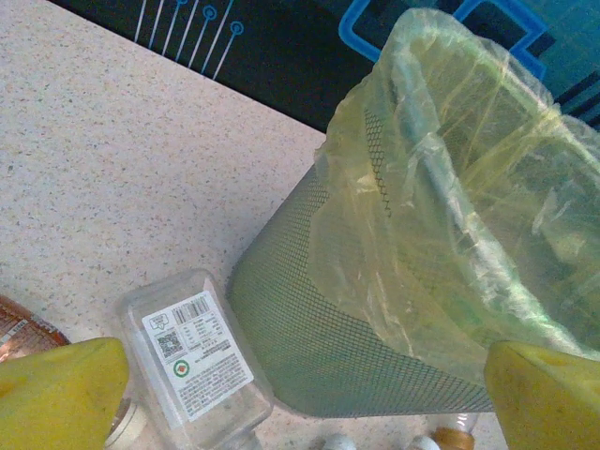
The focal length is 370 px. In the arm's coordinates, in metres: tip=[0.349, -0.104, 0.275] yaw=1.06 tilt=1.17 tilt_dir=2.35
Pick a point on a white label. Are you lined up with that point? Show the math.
White label: at (204, 366)
Where the gripper would land if it went straight down: (126, 433)
Offset right in the picture ~ 0.042 m
Offset up in the picture ~ 0.048 m
Picture right, in the arm's axes = (cos(yaw), sin(yaw)) = (cos(1.06), sin(1.06)) = (0.489, 0.872)
Picture up, in the arm's axes = (-sin(yaw), cos(yaw)) = (-0.872, 0.489)
Move = offset right * picture right + offset up * picture up = 0.042 * (0.489, 0.872) + 0.048 * (-0.872, 0.489) = (-0.021, 0.060) m
Target = tip + move = (0.349, -0.104) + (-0.021, 0.060) = (0.328, -0.044) m
Length of the move = sqrt((-0.021)**2 + 0.060**2) = 0.064 m
Lined up (within 0.02 m)? 0.064 >= 0.02, so no
